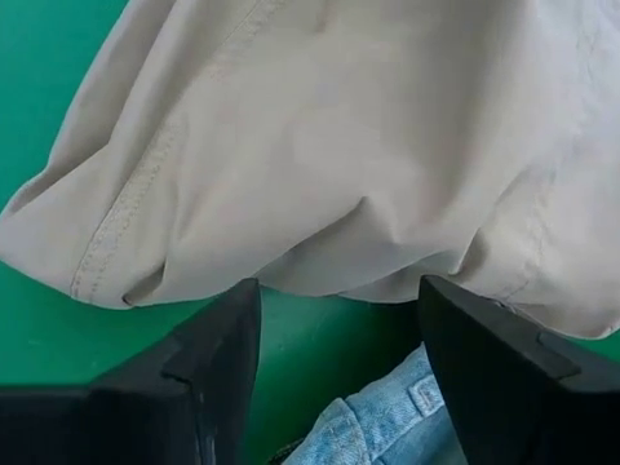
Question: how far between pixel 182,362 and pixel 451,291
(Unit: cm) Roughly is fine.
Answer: They're about 6 cm apart.

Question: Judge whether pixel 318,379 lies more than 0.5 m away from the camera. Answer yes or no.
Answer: no

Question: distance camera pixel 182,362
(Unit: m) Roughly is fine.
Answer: Roughly 0.06 m.

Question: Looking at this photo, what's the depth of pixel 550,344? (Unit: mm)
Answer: That's 69 mm.

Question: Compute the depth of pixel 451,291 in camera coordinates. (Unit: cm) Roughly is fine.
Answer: That's 9 cm.

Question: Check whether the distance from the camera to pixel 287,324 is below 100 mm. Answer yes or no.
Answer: no

